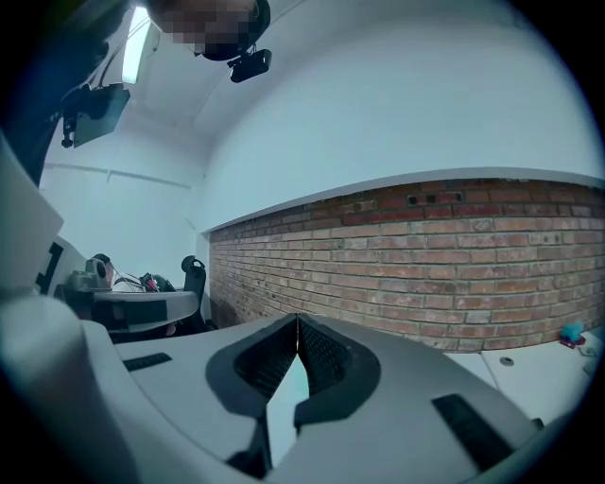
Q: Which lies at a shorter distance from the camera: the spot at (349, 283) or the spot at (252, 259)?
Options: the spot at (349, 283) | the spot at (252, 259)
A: the spot at (349, 283)
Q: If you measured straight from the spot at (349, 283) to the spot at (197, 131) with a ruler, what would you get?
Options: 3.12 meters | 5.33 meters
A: 3.12 meters
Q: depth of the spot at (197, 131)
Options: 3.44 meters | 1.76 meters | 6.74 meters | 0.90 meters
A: 1.76 meters
